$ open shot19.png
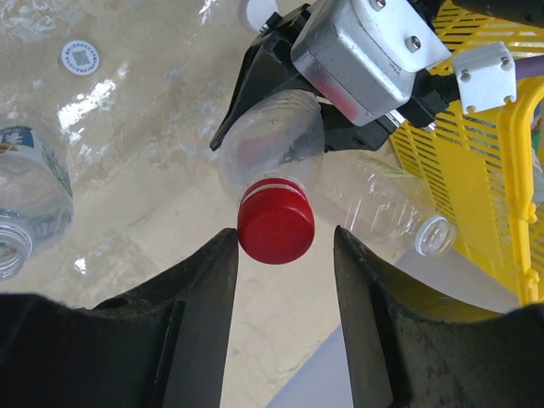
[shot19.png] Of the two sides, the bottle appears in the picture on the left.
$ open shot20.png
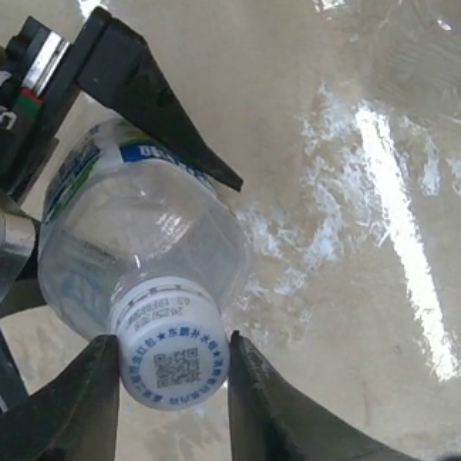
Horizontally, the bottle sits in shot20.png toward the left.
